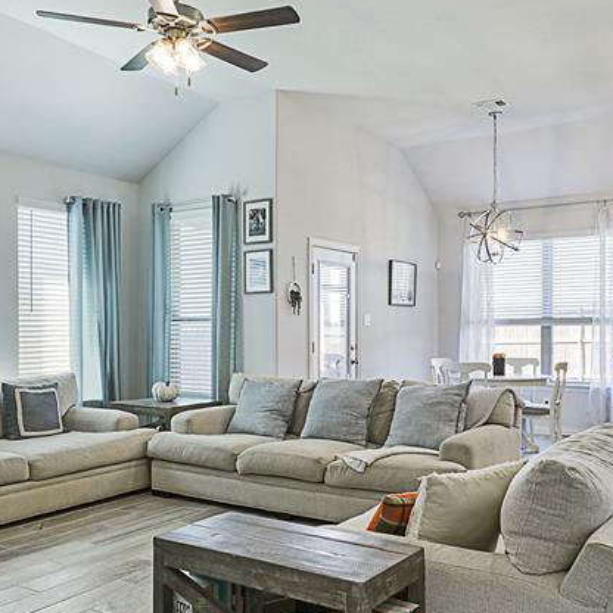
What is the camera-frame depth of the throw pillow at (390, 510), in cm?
240.2
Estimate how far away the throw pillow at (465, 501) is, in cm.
222.7
